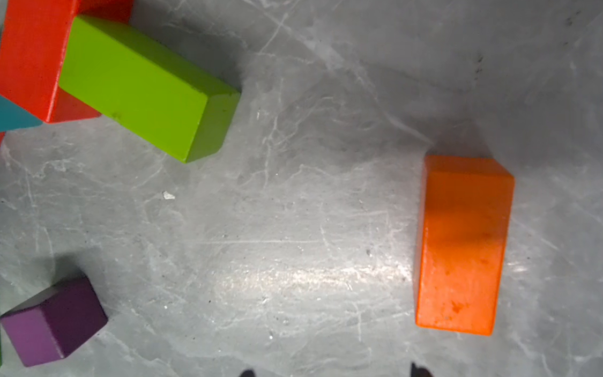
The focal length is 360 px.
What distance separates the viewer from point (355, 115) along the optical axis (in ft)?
0.515

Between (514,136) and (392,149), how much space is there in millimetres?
49

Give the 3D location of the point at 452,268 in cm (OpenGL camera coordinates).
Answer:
(5.7, -2.8, -13.3)

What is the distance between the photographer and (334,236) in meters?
0.173

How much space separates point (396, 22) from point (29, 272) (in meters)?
0.243

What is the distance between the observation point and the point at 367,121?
15.7 cm

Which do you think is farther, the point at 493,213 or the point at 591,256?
the point at 591,256

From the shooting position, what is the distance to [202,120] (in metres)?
0.143

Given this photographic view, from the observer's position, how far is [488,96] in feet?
0.469

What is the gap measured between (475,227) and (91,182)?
0.189 metres

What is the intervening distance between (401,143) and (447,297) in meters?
0.062

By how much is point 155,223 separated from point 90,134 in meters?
0.054

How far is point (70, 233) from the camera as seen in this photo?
0.687 feet

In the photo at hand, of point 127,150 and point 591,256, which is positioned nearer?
point 591,256

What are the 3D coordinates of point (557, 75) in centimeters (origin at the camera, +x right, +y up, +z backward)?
(10.0, 4.1, -13.5)

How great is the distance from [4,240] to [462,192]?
0.254 metres

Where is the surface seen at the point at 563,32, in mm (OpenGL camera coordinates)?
(100, 55, -132)

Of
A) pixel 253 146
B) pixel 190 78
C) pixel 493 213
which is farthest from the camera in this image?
pixel 253 146

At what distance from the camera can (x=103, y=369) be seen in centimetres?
23.0

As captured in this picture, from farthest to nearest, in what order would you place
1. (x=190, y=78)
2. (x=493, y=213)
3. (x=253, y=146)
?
(x=253, y=146), (x=190, y=78), (x=493, y=213)

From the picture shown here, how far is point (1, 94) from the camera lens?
16.0 cm

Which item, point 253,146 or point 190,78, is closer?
point 190,78

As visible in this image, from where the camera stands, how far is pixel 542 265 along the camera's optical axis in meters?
0.154
